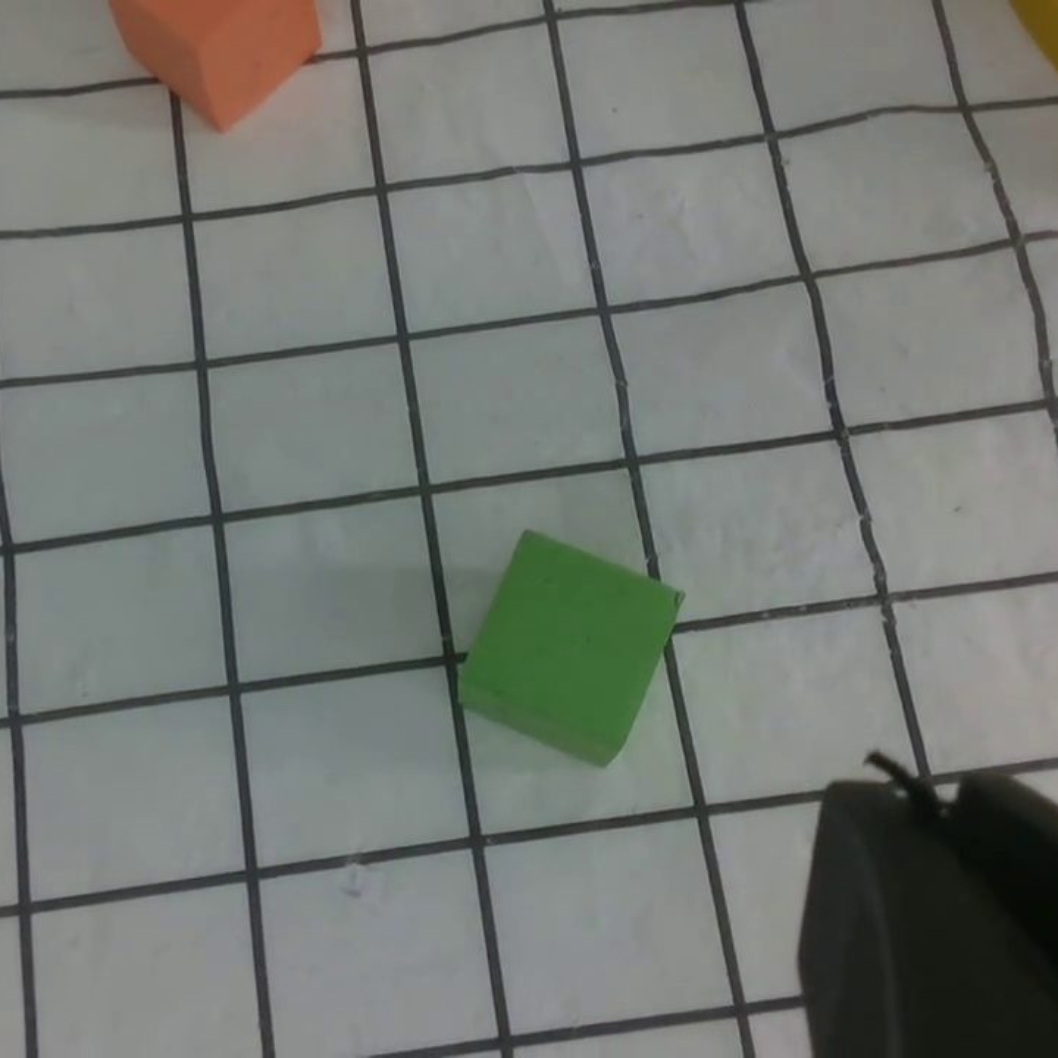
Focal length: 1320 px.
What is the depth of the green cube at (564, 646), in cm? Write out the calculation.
True size ~ 3.4 cm
Edges: (489, 614), (649, 682)
Size in the image = sqrt((649 - 489)**2 + (682 - 614)**2) = 174 px
Depth = focal length * true size / size in the image = 1320 * 3.4 / 174 = 25.8 cm
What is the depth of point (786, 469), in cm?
30.6
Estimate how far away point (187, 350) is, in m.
0.316
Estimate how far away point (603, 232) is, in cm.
32.5
